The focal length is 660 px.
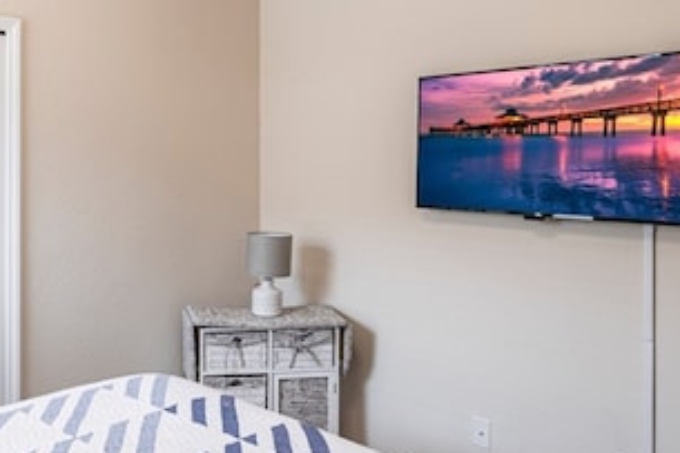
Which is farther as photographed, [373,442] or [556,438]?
[373,442]

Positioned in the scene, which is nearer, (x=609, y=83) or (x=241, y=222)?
(x=609, y=83)

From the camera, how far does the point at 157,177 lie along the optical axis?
9.77ft

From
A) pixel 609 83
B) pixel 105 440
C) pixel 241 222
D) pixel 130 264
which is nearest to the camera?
pixel 105 440

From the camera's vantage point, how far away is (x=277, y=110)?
340 cm

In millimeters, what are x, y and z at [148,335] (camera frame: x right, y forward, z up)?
(-894, 2984, -508)

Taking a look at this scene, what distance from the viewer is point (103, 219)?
9.08 ft

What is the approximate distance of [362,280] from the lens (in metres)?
3.15

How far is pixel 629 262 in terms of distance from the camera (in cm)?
245

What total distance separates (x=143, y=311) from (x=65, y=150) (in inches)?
33.1

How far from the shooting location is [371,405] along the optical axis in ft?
10.4

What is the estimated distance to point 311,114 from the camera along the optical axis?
327 cm

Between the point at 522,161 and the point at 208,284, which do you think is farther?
the point at 208,284

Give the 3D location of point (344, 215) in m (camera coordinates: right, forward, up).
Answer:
(0.00, 3.19, 0.06)

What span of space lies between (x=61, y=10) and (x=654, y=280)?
7.83 feet

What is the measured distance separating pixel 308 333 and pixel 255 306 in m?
0.29

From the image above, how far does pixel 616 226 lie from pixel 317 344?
124 cm

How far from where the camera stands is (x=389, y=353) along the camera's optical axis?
121 inches

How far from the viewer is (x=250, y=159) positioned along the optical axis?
3.45 m

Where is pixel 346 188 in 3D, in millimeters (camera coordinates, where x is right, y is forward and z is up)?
(13, 3167, 184)

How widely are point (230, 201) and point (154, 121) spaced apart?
62 centimetres

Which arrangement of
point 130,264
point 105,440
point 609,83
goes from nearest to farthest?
1. point 105,440
2. point 609,83
3. point 130,264

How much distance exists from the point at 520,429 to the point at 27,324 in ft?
6.39
